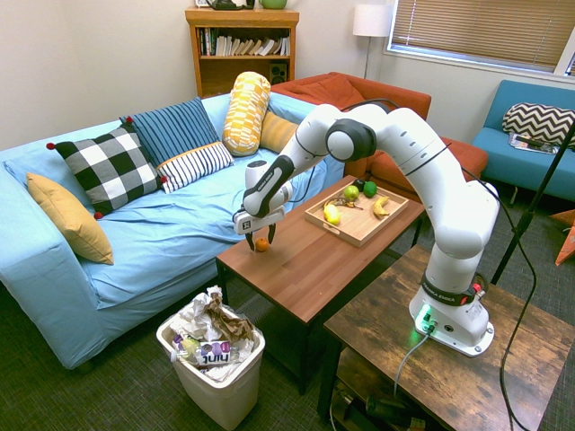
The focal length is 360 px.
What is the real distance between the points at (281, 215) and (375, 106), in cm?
58.0
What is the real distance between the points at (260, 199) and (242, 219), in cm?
19.3
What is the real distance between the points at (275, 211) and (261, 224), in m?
0.070
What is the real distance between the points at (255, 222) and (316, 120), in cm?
49.1
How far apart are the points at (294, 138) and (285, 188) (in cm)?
20.4
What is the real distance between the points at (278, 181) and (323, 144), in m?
0.171
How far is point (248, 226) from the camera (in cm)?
128.0
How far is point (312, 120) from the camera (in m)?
0.936
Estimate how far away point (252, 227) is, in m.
1.291
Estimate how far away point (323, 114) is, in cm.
91.1
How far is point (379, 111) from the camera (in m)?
0.871
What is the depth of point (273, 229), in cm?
136.1
